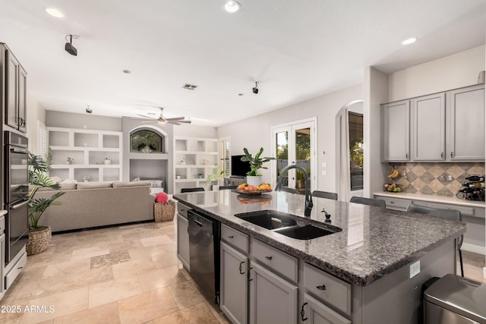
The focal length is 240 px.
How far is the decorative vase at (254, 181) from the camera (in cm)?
481.6
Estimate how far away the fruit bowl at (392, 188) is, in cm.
390.8
